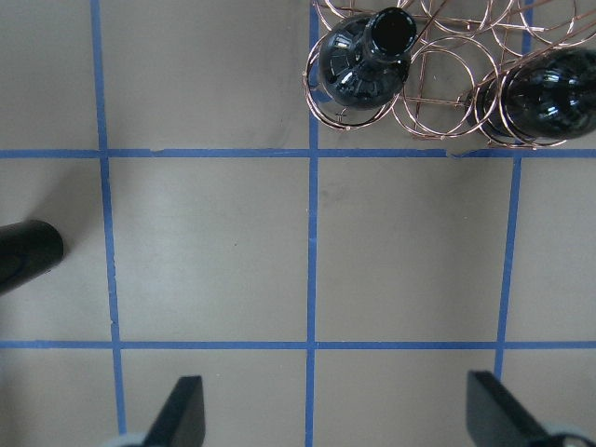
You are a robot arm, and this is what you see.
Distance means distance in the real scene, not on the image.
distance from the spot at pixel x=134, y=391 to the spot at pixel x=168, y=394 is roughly 4.3cm
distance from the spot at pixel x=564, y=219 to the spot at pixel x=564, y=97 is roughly 23.9cm
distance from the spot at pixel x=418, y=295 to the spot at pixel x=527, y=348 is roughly 15.7cm
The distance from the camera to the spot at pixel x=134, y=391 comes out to 54.9cm.
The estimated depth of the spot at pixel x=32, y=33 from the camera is 47.5cm.
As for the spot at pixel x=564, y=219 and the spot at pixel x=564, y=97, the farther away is the spot at pixel x=564, y=219.
